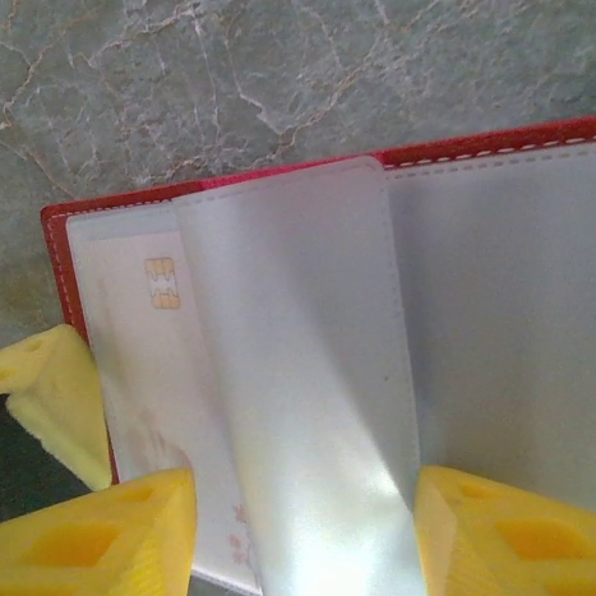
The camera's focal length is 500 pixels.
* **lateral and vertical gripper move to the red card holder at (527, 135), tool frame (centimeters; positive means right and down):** (3.3, -6.3)
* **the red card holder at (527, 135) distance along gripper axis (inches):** 0.3
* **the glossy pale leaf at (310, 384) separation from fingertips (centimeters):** 2.3
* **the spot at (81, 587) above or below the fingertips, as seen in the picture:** below
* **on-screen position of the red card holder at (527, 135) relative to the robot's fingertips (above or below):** above
